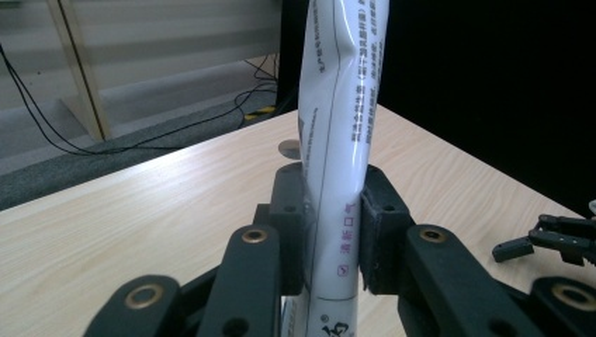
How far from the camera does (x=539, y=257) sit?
1.200 feet

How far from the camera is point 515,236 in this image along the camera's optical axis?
1.273 feet

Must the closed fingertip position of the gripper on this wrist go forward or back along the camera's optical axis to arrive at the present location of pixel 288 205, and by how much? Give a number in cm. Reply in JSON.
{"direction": "back", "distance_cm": 3.3}

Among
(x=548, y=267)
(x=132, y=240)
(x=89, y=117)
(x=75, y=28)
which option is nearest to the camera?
(x=132, y=240)

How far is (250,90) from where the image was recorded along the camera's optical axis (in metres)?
2.02

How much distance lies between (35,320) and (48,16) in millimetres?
1181

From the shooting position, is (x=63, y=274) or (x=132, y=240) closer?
(x=63, y=274)

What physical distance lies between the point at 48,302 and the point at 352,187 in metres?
0.29

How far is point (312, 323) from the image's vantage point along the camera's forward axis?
8.7 cm

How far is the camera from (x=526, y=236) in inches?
13.23

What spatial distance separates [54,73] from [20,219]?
109.5cm

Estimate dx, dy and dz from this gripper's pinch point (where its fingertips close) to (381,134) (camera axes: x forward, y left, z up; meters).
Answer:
(0.413, -0.134, 0.067)

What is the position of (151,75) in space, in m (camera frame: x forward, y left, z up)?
(1.381, 0.670, 0.427)

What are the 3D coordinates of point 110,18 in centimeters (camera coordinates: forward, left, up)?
(114.1, 70.9, 56.6)

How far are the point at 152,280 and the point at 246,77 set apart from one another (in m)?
2.17

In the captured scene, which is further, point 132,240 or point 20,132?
point 20,132

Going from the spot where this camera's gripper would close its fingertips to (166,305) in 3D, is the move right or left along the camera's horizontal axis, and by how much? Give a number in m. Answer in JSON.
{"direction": "left", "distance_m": 0.033}

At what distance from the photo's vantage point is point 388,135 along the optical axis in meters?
0.53

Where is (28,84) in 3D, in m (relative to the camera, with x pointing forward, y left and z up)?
(1.069, 0.951, 0.296)

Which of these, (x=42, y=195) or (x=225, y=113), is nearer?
(x=42, y=195)

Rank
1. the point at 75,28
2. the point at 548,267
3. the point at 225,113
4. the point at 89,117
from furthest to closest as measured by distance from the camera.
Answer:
the point at 225,113, the point at 89,117, the point at 75,28, the point at 548,267

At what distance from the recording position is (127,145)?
1.43 metres

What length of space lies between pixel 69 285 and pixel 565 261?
0.49 meters

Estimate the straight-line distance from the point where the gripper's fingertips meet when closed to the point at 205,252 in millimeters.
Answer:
230

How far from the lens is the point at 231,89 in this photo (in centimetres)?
195.5

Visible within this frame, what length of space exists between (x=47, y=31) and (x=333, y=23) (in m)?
1.35

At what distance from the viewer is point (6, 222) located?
0.30 meters
